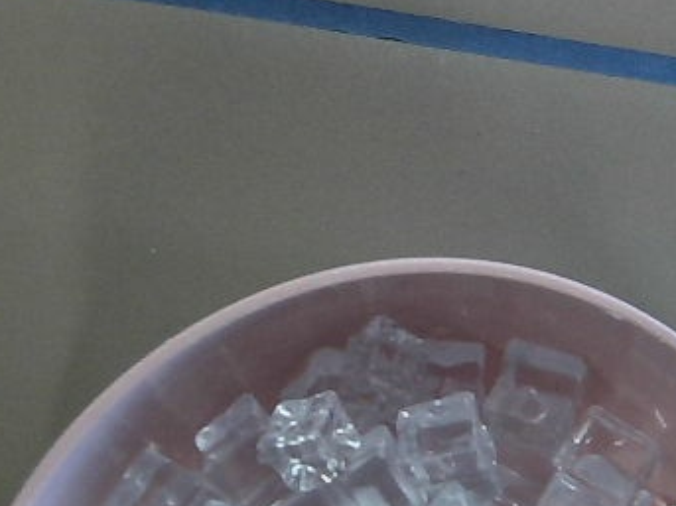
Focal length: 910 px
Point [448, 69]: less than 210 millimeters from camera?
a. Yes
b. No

b

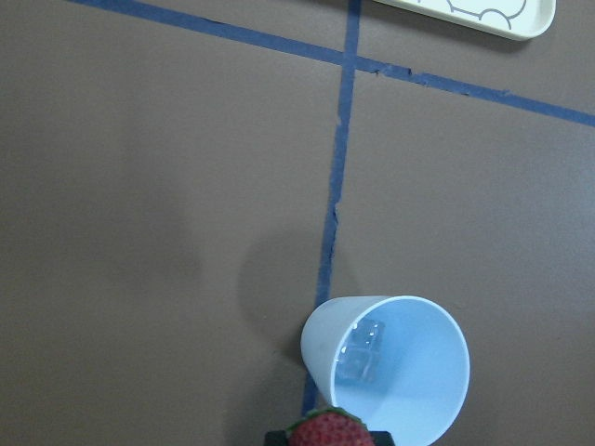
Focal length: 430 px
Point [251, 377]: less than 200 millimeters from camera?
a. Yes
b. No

b

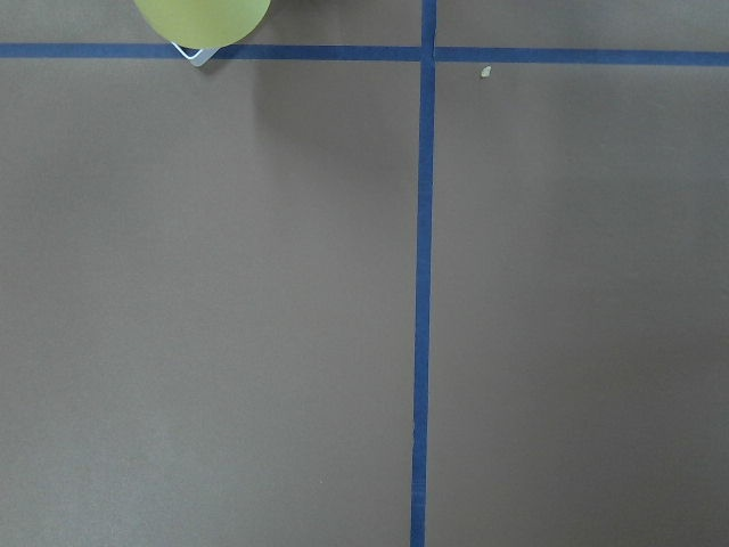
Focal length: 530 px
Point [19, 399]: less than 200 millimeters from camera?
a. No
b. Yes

a

